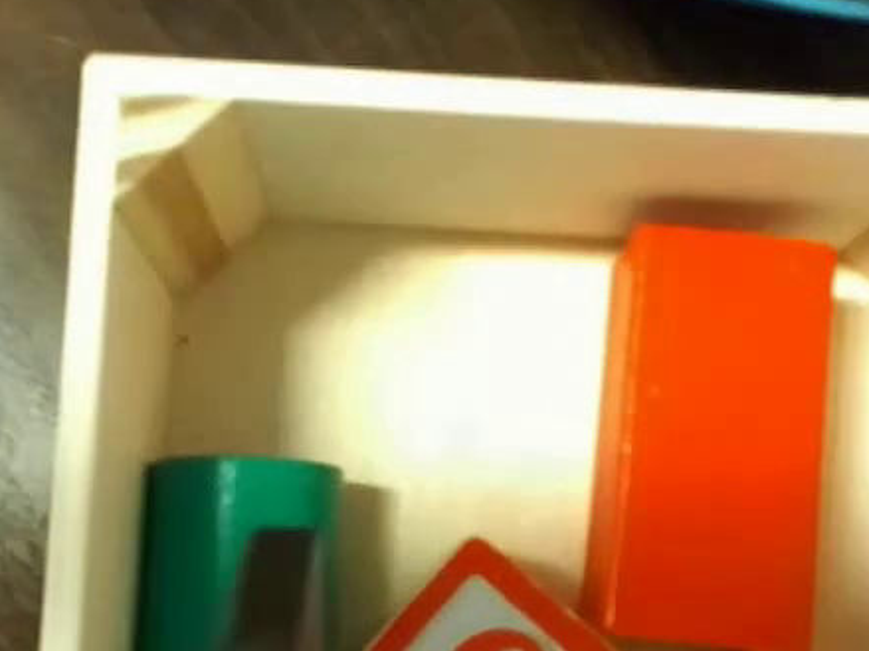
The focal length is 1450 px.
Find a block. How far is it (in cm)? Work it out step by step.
Pixel: (703, 541)
Endpoints: (694, 644), (735, 235)
Apparent size = √((735 − 694)² + (644 − 235)²) = 411 px
Real size ≈ 5.9 cm
Distance from the camera = focal length × real size / apparent size = 1450 × 5.9 / 411 = 20.8 cm
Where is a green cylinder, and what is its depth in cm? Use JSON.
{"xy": [218, 495], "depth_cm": 20.1}
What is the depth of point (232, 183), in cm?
20.6
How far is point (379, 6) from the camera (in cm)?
24.7
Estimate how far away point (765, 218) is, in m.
0.219
